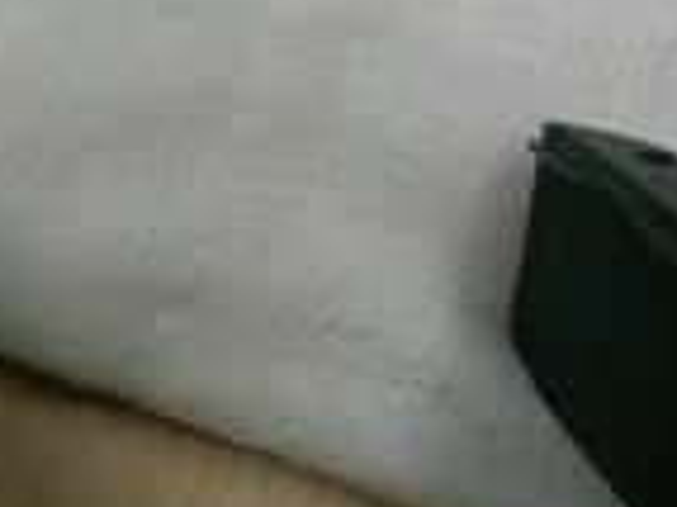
1. Please report the distance between the lens and the spot at pixel (78, 334).
Maybe 0.102 m.
2. Depth estimate for the spot at pixel (494, 400), please.
Somewhere near 0.095 m.
3. Along the viewing direction, how far away is the spot at pixel (30, 400)?
0.103 m or so.
4. Looking at this photo, what's the depth of the spot at pixel (594, 362)?
Roughly 0.088 m.
